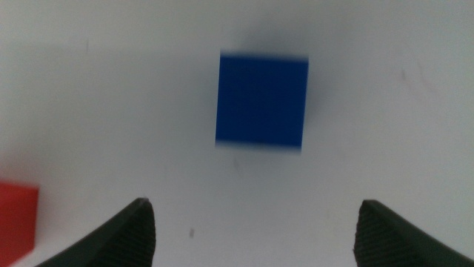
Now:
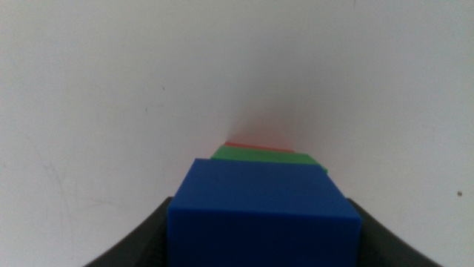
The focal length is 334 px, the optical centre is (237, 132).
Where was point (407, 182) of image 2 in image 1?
hidden
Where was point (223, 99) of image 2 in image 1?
out of view
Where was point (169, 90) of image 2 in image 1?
out of view
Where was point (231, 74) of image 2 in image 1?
out of view
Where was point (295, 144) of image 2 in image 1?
[42, 179]
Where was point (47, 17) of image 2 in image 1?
out of view
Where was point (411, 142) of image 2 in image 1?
[147, 180]
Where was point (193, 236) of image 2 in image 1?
moved
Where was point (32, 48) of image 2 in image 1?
out of view
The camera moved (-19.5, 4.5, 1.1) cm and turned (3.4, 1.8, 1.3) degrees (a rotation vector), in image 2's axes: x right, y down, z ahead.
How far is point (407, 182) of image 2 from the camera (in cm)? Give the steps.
In image 1: hidden, so can't triangulate
Depth ~ 23.6 cm
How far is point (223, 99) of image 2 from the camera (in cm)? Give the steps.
In image 1: out of view, so can't triangulate
Depth ~ 23.2 cm
